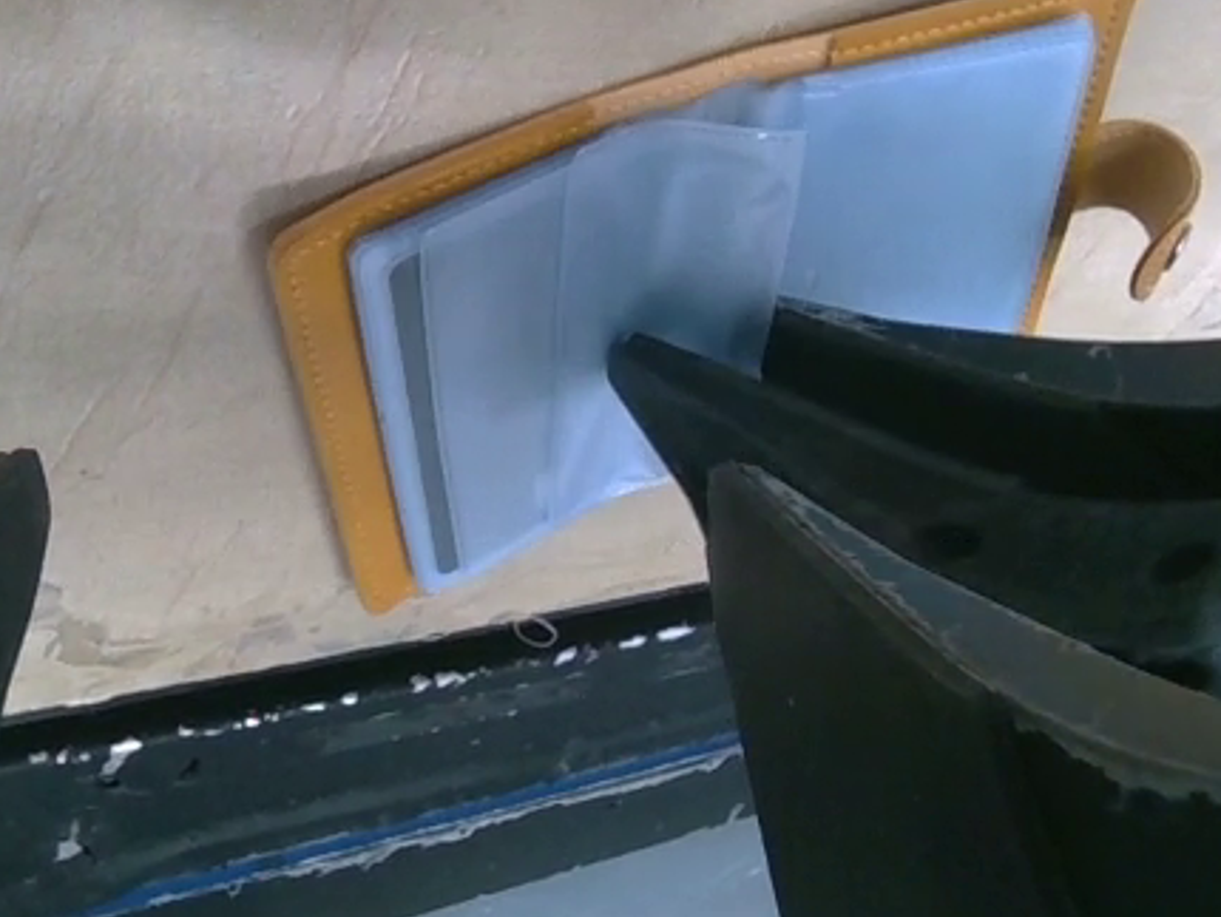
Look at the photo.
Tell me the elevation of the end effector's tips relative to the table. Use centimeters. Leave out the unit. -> 5.4
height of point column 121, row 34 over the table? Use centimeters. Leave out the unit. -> 0.0
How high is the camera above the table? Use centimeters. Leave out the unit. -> 14.7
